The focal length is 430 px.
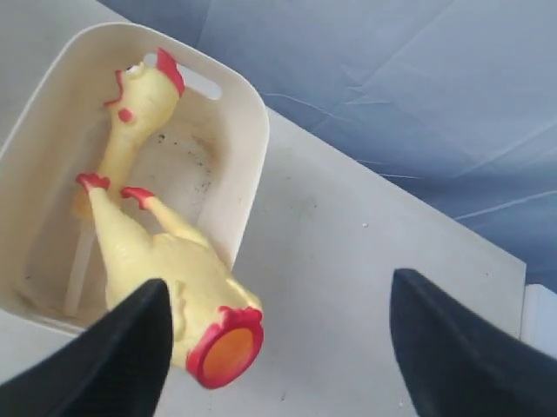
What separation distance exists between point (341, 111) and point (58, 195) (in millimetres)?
453

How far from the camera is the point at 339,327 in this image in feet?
1.731

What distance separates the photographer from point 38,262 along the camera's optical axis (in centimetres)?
40.6

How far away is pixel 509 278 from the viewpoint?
0.663 meters

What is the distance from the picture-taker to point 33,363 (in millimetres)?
397

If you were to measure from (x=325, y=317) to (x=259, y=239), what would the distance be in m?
0.125

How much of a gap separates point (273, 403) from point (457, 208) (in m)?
0.519

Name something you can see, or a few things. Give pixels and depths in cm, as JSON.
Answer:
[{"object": "small chicken", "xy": [140, 96], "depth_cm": 37.3}, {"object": "large chicken", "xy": [166, 261], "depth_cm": 27.6}]

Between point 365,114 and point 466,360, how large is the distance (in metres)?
0.646

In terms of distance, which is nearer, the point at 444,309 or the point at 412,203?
the point at 444,309

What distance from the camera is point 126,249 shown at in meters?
0.284

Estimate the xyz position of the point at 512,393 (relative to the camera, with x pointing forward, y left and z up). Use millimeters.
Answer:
(62, -34, -29)

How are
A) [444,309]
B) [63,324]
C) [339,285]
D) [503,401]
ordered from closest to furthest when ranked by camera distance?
[503,401]
[444,309]
[63,324]
[339,285]

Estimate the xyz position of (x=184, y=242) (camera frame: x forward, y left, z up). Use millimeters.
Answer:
(303, 65, -37)

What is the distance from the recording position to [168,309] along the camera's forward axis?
113 millimetres

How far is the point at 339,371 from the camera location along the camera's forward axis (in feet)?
1.673

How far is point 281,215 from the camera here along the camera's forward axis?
0.541 metres

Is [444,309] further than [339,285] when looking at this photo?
No
